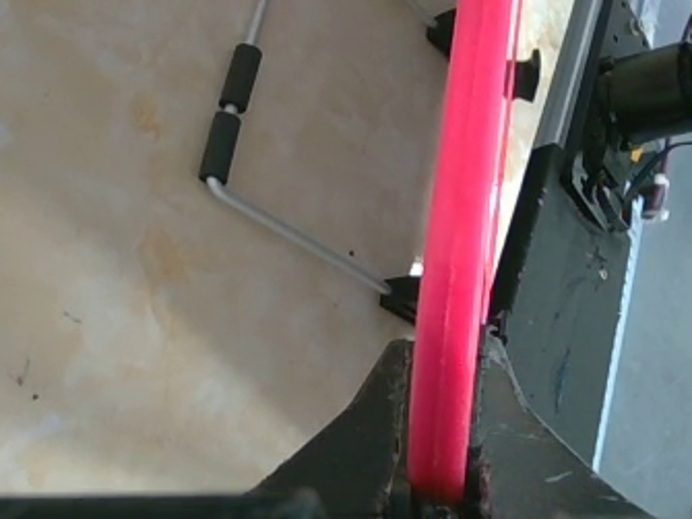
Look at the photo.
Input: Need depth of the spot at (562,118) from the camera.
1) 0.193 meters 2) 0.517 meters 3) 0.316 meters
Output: 2
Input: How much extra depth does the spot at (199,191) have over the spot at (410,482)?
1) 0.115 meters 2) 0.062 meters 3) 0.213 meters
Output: 3
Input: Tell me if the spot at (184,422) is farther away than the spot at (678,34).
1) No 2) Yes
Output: 1
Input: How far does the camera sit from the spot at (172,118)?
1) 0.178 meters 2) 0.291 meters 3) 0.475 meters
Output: 2
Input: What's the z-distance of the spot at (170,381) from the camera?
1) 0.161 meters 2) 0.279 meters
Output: 2
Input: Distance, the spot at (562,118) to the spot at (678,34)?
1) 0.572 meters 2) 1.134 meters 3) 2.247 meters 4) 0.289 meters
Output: 4
